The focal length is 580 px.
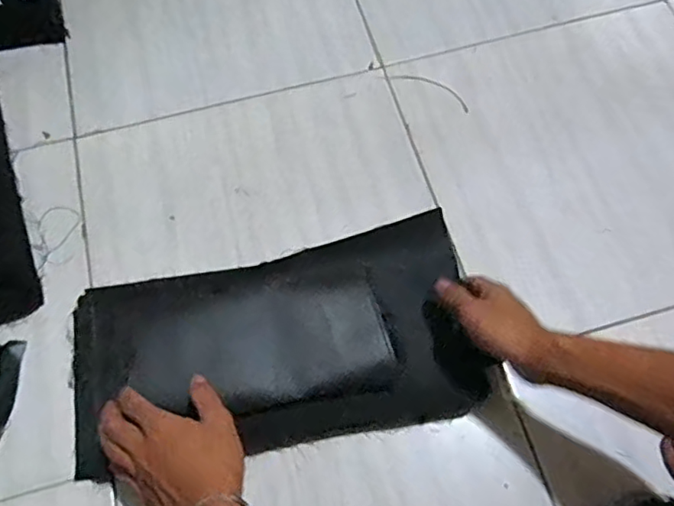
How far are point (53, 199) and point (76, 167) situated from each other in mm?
48

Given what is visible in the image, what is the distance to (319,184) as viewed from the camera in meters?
0.695

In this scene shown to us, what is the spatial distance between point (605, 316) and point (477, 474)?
8.54 inches

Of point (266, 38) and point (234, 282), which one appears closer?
point (234, 282)

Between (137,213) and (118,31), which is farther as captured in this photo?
(118,31)

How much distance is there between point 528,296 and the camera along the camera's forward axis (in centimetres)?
63.6

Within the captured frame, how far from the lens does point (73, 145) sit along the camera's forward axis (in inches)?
28.09

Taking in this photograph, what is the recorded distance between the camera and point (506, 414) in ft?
1.912

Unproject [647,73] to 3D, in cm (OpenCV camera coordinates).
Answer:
(39.7, -22.9, 74.8)

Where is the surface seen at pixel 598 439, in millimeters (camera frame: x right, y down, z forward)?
(254, 181, 568)

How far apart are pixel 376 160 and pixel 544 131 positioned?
21.0cm

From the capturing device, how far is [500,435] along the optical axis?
57.3 cm

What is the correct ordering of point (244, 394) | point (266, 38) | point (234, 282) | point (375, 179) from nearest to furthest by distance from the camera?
point (244, 394) < point (234, 282) < point (375, 179) < point (266, 38)

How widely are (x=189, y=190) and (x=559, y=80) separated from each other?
0.480 meters

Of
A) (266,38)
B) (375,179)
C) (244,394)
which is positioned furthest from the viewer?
(266,38)

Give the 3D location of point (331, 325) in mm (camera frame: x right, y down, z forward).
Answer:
(-6, 73, 586)

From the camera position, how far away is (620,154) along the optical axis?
0.706 meters

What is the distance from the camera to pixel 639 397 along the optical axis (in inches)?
16.33

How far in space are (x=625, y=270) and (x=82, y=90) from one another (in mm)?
686

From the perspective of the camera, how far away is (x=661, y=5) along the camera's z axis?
2.529 ft

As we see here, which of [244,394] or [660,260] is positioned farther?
[660,260]

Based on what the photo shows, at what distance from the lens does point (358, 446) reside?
57.0 cm

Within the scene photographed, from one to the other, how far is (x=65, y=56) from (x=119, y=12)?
0.313 ft
